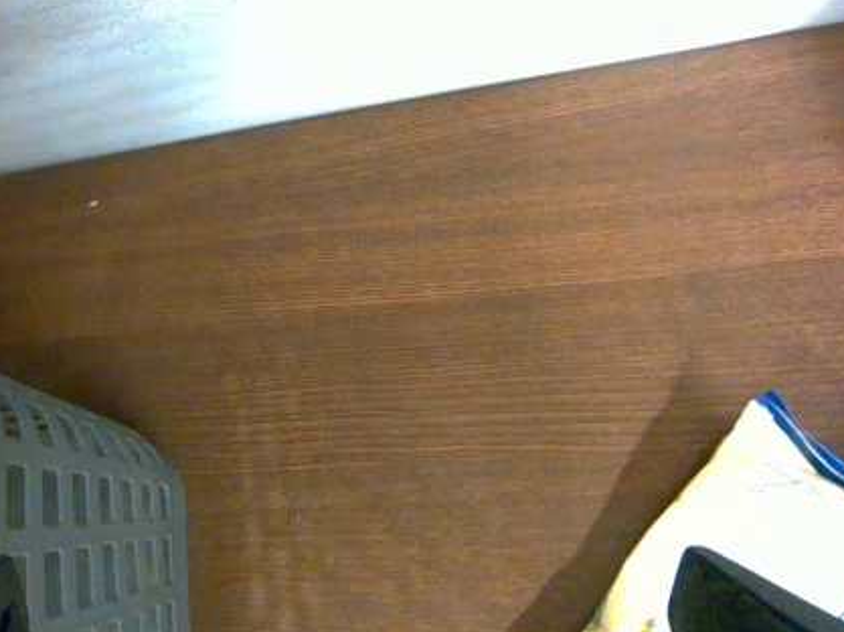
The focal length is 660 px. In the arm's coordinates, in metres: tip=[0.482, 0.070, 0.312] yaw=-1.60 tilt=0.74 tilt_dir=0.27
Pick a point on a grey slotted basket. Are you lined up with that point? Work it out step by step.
Grey slotted basket: at (15, 477)
Going straight down, the gripper lands at: (487, 537)
Error right in the picture ≈ -0.195 m
Error up in the picture ≈ 0.026 m
Picture right, in the arm's axes = (cos(yaw), sin(yaw)) = (cos(-1.60), sin(-1.60)) = (-0.029, -1.000)
Picture up, in the arm's axes = (-sin(yaw), cos(yaw)) = (1.000, -0.029)
Move = error right × picture right + error up × picture up = -0.195 × (-0.029, -1.000) + 0.026 × (1.000, -0.029) = (0.032, 0.194) m
New position = tip + move = (0.482, 0.070) + (0.032, 0.194) = (0.514, 0.264) m
Length of the move = √(0.032² + 0.194²) = 0.197 m
Lined up (within 0.02 m)? 0.197 ≥ 0.02, so no
